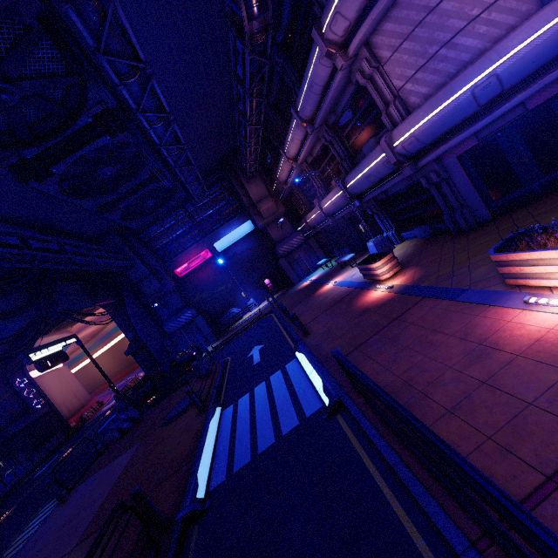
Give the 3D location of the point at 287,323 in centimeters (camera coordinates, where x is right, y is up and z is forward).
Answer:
(45, -240, 1518)

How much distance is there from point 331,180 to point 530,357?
1676 centimetres

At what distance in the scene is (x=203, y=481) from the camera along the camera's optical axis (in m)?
6.70

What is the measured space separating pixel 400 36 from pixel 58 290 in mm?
22958

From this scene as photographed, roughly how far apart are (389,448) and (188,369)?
55.9 ft

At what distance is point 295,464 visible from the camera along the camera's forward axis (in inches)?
216

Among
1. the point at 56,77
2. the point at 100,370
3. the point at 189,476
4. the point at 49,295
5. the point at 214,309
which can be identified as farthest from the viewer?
the point at 214,309

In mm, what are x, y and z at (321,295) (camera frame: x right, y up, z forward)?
(2437, -930, 16078)

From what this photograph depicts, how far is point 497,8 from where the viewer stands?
25.4 feet

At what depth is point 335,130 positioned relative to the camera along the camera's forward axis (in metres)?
14.8

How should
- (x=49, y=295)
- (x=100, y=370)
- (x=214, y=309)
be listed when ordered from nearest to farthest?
(x=49, y=295), (x=100, y=370), (x=214, y=309)

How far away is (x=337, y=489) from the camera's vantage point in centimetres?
440

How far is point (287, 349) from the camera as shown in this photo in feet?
39.1

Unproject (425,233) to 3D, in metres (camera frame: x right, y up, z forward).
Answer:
(6.91, 2.15, 13.12)

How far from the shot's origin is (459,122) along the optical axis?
28.0 ft

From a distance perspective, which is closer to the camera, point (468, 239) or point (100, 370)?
point (468, 239)

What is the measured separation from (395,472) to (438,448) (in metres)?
1.92

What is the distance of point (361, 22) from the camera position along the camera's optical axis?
9078 millimetres

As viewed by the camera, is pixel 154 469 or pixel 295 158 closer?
pixel 154 469

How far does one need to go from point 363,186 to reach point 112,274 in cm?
2468

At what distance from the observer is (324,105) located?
12945 millimetres

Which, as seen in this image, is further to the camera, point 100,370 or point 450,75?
point 100,370

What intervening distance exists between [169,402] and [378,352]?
13160mm
